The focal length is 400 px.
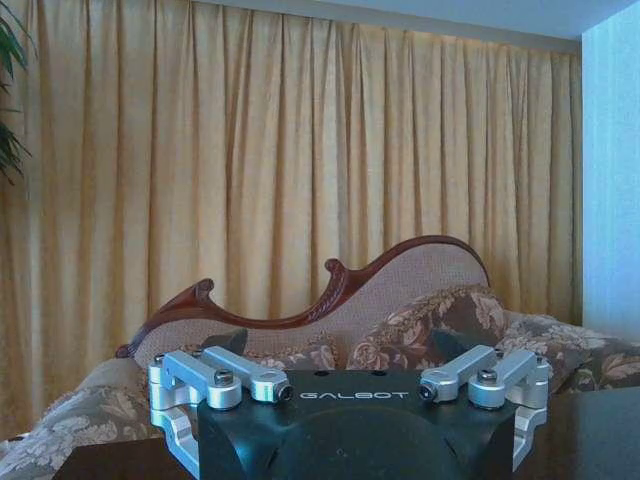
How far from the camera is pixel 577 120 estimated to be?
268.9 cm

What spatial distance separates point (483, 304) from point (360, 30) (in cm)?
174.9

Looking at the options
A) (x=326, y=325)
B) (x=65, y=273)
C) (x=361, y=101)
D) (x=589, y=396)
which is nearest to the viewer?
(x=589, y=396)

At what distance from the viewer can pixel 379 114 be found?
2.37 meters

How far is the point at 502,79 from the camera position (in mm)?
2595

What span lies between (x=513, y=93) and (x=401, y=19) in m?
0.93

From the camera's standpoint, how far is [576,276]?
106.83 inches

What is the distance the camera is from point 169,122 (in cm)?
207.6

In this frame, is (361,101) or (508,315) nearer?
(508,315)

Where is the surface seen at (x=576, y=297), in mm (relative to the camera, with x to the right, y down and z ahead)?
(1778, 366, 2726)

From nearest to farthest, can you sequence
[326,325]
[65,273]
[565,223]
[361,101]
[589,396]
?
[589,396], [326,325], [65,273], [361,101], [565,223]

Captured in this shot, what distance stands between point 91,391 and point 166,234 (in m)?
1.04

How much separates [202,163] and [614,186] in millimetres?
2182

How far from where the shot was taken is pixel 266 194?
220.2cm

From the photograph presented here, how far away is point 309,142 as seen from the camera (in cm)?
224.7

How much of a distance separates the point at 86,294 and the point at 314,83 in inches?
65.77

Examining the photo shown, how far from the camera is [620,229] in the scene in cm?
202.2

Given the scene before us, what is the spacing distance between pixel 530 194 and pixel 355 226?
1275 mm

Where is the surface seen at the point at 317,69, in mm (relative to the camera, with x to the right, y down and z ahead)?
(-22, -1008, 2255)

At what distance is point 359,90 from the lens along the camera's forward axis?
2.35m

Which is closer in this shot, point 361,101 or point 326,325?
point 326,325

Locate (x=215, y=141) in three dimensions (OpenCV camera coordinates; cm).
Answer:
(-57.0, -55.9, 212.2)

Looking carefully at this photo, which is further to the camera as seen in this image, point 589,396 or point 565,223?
point 565,223
